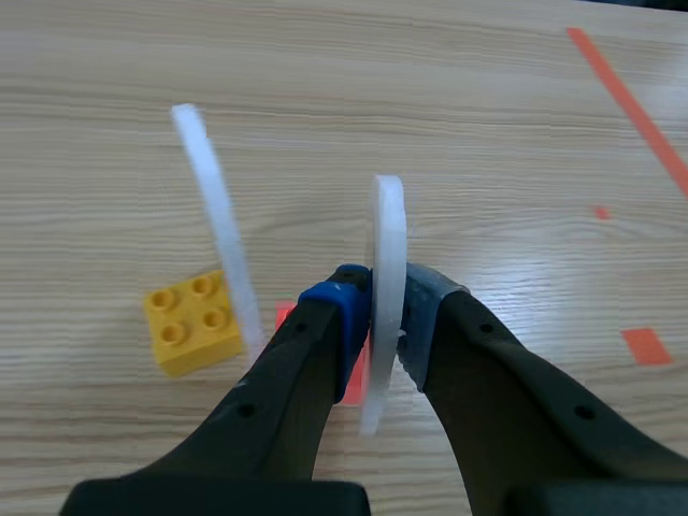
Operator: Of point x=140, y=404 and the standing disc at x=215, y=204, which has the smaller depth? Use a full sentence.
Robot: Of point x=140, y=404 and the standing disc at x=215, y=204, the shallower in depth is point x=140, y=404.
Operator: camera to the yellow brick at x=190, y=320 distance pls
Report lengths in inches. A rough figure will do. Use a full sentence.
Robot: Seen from the camera, the yellow brick at x=190, y=320 lies at a depth of 6 in.
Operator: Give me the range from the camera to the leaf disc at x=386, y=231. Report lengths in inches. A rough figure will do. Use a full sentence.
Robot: The range from the camera to the leaf disc at x=386, y=231 is 5 in.
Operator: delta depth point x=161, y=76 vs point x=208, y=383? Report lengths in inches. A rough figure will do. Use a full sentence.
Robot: The distance from the camera to point x=161, y=76 exceeds that to point x=208, y=383 by 4 in.
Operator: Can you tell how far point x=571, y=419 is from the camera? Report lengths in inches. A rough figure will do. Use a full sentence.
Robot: In camera coordinates, point x=571, y=419 has a depth of 3 in.
